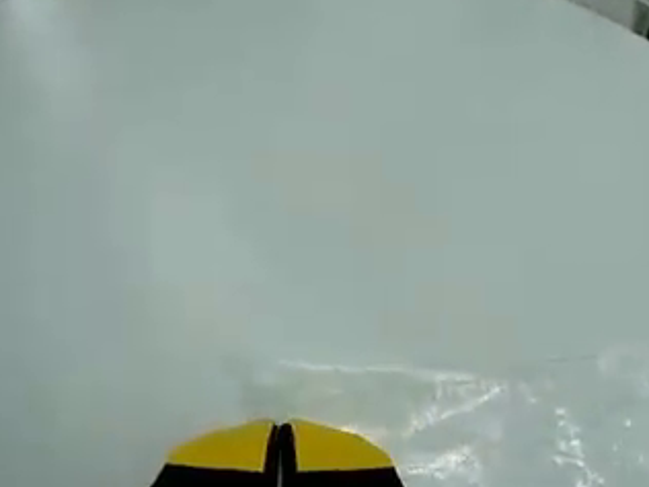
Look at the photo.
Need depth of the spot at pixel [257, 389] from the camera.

It's about 5.4 in away.

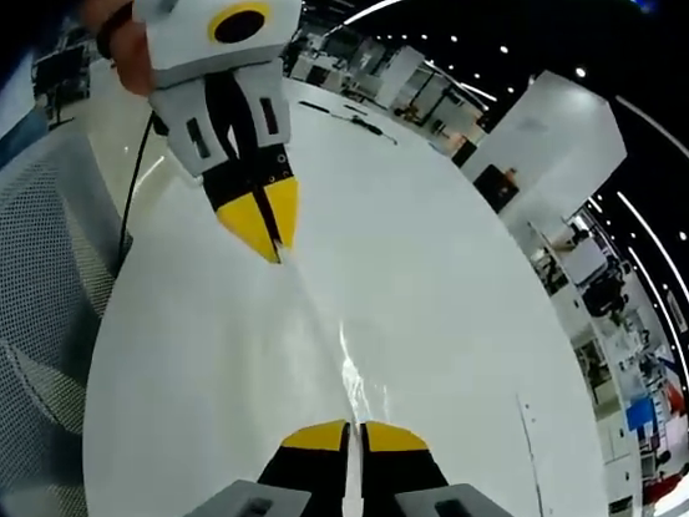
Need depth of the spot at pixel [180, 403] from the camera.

It's about 6.1 in away.

